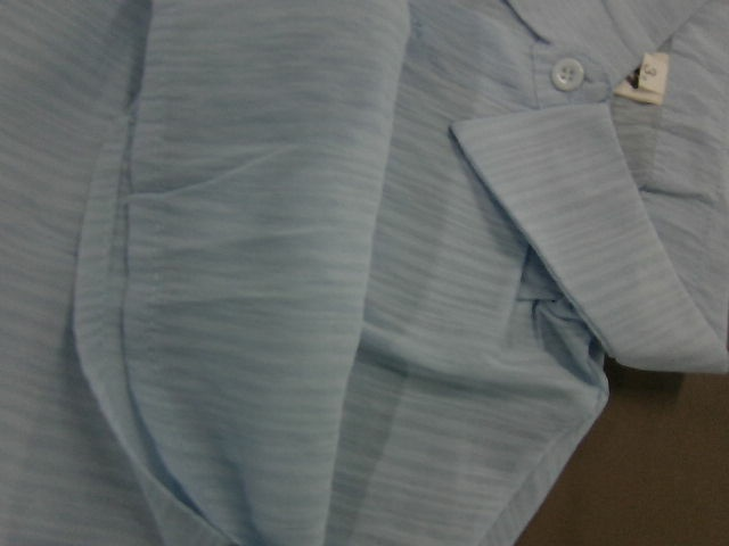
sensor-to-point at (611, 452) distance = 17.4 cm.
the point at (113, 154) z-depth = 15.9 cm.
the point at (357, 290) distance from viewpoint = 15.0 cm.
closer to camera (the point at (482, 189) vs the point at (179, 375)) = The point at (179, 375).
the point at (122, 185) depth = 15.8 cm.
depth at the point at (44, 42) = 16.2 cm.
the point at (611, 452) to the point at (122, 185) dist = 17.7 cm.
